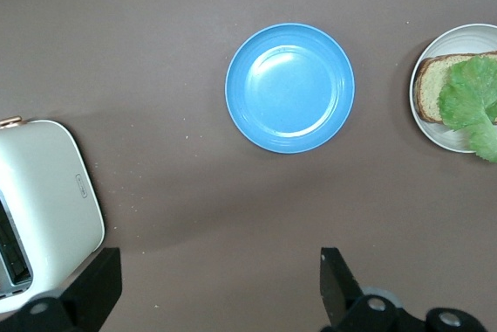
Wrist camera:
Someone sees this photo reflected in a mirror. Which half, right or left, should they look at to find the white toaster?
right
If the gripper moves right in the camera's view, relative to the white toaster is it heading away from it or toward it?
away from it
